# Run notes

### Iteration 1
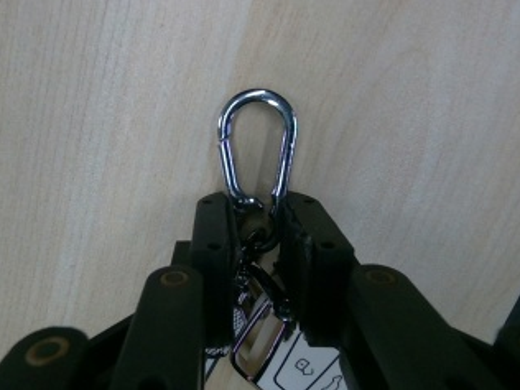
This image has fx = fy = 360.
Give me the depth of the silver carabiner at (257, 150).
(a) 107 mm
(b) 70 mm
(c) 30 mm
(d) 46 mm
(a) 107 mm

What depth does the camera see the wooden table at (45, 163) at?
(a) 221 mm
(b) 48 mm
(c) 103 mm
(c) 103 mm

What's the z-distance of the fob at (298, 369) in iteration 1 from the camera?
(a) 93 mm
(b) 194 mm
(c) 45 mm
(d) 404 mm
(a) 93 mm

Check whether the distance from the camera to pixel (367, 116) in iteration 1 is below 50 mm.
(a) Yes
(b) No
(b) No


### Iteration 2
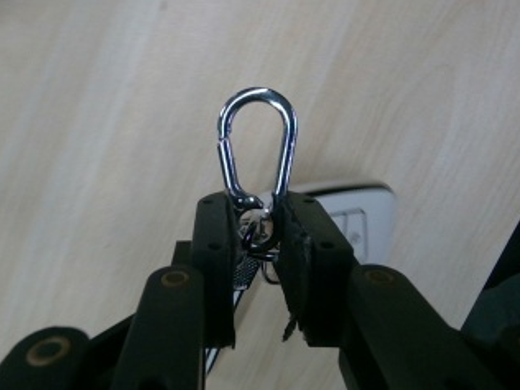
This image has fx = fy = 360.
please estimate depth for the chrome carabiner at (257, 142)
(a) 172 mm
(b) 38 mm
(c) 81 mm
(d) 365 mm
(a) 172 mm

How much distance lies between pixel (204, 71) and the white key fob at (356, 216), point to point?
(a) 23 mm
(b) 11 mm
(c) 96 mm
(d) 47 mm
(c) 96 mm

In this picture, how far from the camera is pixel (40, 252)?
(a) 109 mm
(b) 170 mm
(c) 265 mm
(b) 170 mm

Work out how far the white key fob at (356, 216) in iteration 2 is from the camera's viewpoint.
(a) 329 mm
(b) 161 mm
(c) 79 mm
(b) 161 mm

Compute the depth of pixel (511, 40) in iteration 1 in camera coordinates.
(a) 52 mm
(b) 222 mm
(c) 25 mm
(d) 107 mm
(d) 107 mm

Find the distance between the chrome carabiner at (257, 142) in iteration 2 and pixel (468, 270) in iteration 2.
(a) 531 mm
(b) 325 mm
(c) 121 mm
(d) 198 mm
(c) 121 mm

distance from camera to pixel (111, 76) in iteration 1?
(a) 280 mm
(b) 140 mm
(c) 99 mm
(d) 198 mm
(c) 99 mm

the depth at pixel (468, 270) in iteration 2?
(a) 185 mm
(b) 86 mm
(a) 185 mm

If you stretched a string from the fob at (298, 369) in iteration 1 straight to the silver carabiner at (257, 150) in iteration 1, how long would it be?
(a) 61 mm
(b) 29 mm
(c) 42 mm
(a) 61 mm

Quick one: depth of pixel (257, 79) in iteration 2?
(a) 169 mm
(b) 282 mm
(a) 169 mm

